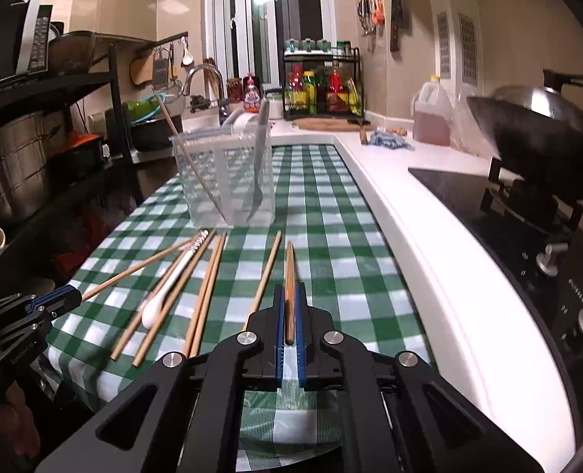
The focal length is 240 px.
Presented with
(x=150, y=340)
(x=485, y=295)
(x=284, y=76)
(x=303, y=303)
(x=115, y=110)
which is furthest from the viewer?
(x=284, y=76)

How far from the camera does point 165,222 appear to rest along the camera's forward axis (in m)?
0.398

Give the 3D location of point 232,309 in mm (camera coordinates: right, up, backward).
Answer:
(-61, -76, -238)

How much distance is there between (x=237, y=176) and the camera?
337 mm

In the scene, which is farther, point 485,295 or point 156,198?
point 156,198

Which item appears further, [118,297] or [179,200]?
[179,200]

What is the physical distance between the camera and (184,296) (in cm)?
25.0

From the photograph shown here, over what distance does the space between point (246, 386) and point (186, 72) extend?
61.32 inches

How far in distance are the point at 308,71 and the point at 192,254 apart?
1.148 m

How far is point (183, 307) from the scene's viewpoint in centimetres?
23.6

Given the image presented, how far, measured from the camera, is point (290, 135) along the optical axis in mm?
772

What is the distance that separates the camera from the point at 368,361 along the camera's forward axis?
0.218 ft

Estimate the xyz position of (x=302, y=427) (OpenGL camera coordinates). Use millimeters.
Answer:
(8, -140, -134)

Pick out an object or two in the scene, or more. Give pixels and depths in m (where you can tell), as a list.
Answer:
- holder [226,177]: 0.337 m
- bottle rack [320,87]: 1.060 m
- white counter [426,228]: 0.249 m
- stove [524,228]
- grey-handled fork [260,161]: 0.326 m
- lidded wok [543,134]

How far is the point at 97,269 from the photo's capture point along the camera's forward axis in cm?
28.8

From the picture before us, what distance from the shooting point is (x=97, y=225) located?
70.2cm

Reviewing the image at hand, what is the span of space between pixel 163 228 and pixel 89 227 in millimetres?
590

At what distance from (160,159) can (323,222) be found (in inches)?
30.48
